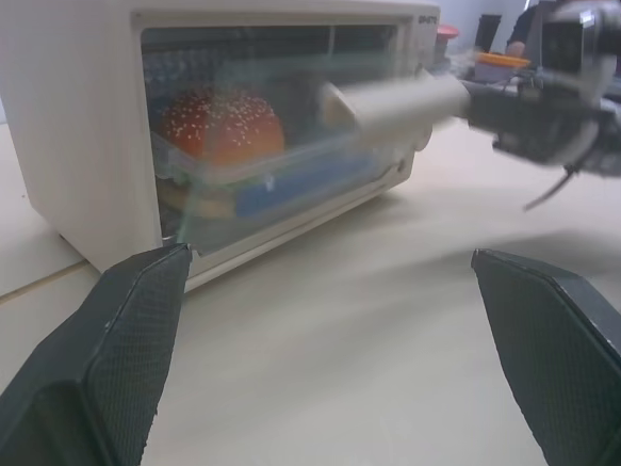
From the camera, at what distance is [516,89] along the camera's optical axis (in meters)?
0.297

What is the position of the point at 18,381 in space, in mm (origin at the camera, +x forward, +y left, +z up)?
(55, 39, -20)

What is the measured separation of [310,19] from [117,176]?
0.452 feet

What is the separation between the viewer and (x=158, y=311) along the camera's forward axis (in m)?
0.078

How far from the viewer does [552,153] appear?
29.5 centimetres

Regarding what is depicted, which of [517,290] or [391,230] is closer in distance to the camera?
[517,290]

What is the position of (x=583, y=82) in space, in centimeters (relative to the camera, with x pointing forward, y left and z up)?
(27.0, -17.5, 9.7)

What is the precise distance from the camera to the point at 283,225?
0.301m

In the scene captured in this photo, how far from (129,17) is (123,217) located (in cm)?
9.4

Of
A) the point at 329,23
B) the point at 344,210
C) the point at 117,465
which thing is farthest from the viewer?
the point at 344,210

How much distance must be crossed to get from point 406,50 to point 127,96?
0.221m

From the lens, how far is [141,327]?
0.071 meters

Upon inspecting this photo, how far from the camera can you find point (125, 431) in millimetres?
65

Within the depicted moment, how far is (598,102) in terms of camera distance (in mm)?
280

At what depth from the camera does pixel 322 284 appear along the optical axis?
30.4 centimetres

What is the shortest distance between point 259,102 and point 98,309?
212 millimetres

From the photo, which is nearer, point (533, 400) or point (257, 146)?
point (533, 400)

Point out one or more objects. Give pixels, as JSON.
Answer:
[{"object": "food container", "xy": [242, 161]}]
